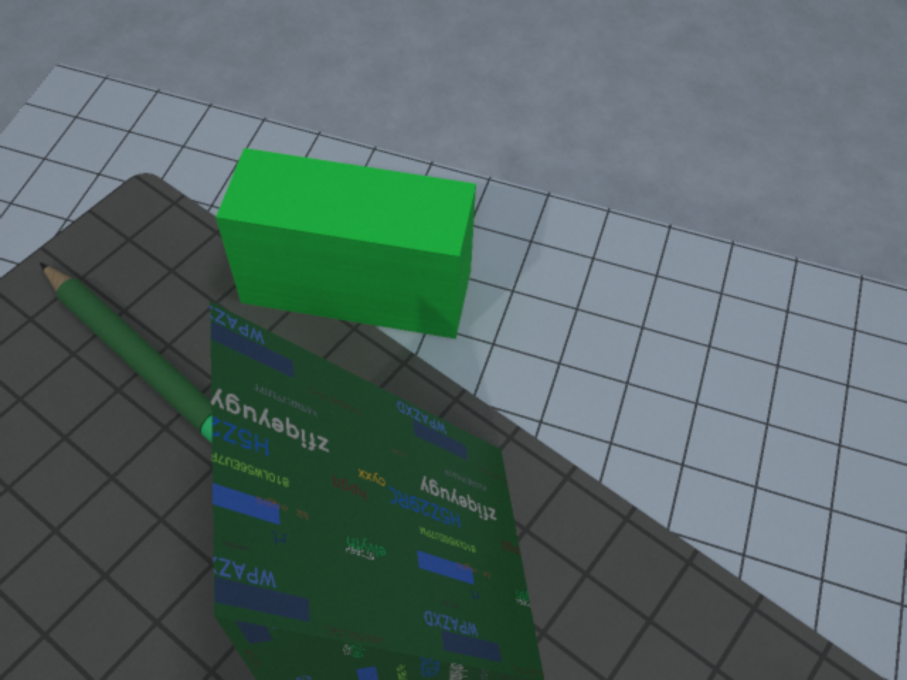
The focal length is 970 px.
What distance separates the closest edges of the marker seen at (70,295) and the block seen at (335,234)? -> roughly 0.042 m
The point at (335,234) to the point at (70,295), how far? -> roughly 0.125 m
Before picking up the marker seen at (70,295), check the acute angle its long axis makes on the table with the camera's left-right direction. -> roughly 42 deg
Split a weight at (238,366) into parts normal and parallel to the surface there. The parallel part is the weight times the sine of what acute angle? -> roughly 53 deg
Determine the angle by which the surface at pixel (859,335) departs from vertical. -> roughly 90 deg
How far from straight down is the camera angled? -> roughly 32 deg
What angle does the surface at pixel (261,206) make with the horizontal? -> roughly 0 deg
